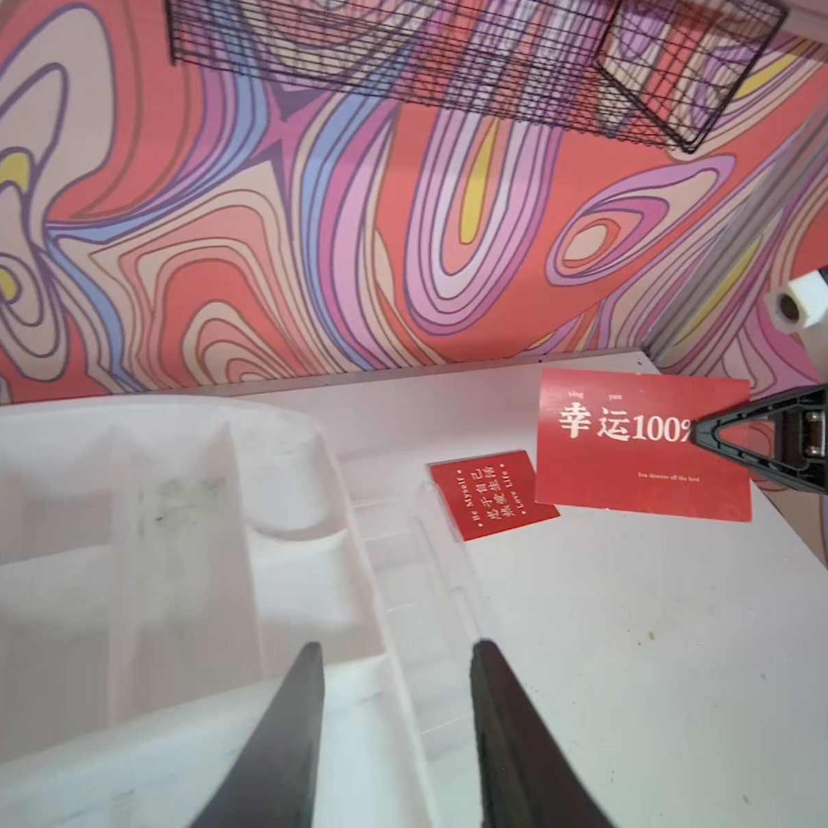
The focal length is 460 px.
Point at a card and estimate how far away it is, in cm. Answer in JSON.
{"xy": [618, 452], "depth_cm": 33.8}
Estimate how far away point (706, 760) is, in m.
0.432
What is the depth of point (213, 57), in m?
0.368
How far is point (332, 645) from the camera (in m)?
0.224
